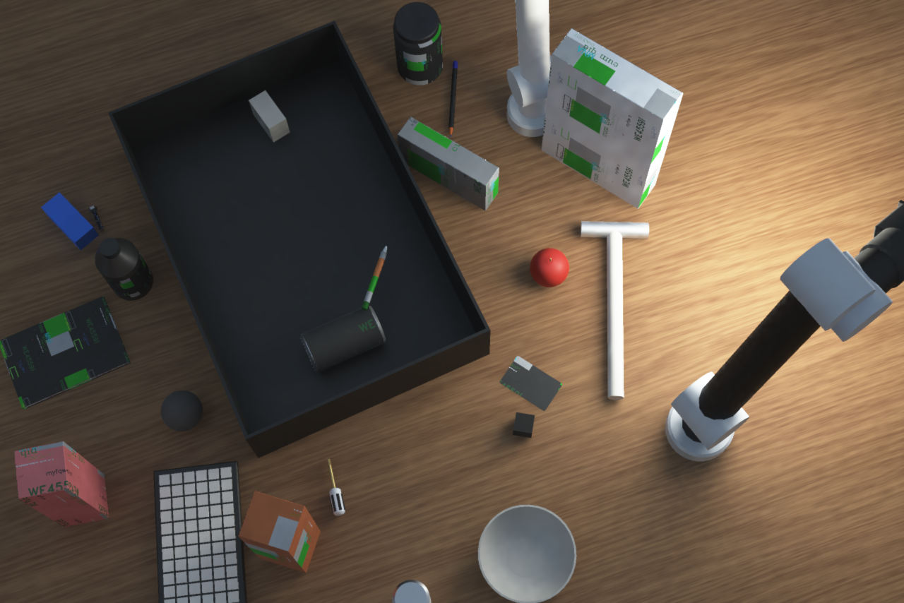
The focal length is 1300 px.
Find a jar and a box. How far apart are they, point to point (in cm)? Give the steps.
Jar: pixel (418, 43), depth ≈ 212.9 cm
Box: pixel (448, 163), depth ≈ 209.7 cm
Gap across the image ≈ 20.5 cm
Depth gap = 212.9 - 209.7 = 3.2 cm
Distance = √(gap across the image² + depth gap²) = √(20.5² + 3.2²) = 20.7 cm
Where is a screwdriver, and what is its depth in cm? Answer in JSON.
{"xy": [335, 496], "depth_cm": 199.6}
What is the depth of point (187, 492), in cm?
200.3
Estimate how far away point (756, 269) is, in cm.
213.1
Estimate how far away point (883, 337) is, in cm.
208.8
